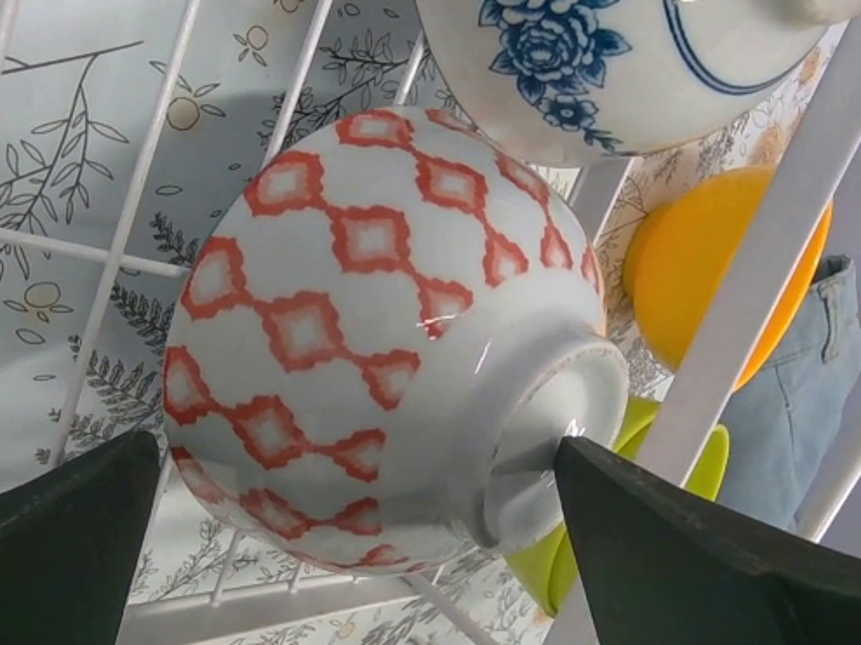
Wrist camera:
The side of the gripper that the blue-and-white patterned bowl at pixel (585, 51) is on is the right.
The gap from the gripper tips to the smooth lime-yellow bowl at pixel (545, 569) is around 165mm.
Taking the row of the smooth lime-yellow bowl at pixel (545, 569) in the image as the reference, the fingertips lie above it.
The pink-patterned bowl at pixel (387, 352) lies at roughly 119mm from the camera.
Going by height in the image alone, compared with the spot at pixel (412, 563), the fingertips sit higher.
